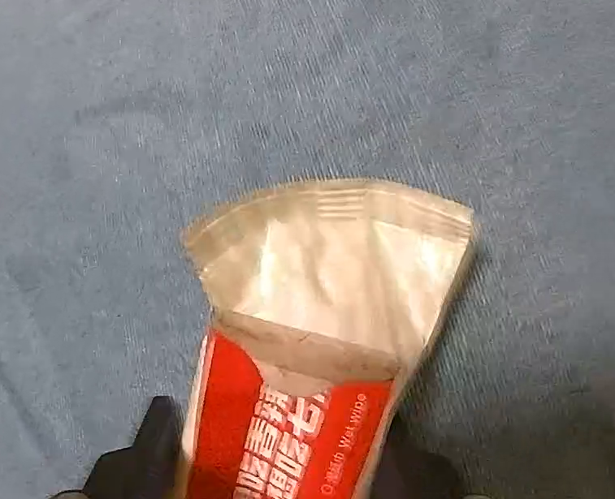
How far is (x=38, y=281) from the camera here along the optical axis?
166 mm

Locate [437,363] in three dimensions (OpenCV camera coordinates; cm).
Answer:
(3.5, 3.0, 12.6)

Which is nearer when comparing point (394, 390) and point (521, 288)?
point (394, 390)

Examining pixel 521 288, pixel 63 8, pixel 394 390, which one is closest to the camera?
pixel 394 390

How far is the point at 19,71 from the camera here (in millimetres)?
201

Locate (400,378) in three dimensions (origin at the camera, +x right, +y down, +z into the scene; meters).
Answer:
(0.020, 0.028, 0.104)

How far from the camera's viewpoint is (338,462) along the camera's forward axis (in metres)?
0.101

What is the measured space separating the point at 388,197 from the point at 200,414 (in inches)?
2.61

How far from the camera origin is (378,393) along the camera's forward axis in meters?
0.101

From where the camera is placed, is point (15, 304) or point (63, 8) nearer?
point (15, 304)

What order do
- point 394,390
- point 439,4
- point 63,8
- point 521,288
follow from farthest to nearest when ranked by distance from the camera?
point 63,8, point 439,4, point 521,288, point 394,390

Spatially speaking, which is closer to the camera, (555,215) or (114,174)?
(555,215)

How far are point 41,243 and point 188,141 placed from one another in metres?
0.069

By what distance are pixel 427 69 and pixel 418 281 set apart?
0.241 feet

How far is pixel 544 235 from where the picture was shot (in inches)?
4.99

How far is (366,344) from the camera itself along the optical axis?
106 mm

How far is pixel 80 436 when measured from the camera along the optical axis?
5.79 inches

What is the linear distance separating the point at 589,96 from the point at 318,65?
0.088 meters

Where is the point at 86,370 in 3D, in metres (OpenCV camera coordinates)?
(-0.074, 0.040, 0.152)

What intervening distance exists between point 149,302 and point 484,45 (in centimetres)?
13.6

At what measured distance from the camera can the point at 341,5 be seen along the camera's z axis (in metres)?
0.161

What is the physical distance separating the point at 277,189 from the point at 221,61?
0.075 meters

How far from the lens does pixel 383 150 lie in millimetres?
144
